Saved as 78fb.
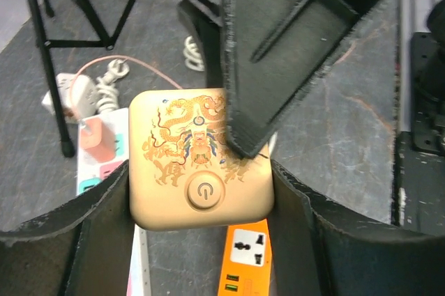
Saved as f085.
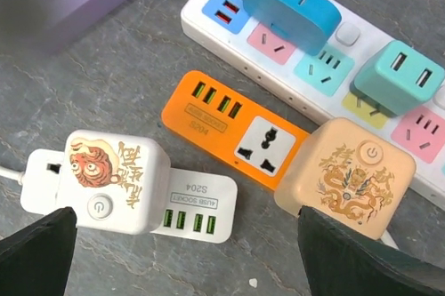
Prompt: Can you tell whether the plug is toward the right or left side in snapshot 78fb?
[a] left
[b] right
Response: [a] left

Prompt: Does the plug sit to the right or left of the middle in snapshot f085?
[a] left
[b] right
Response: [b] right

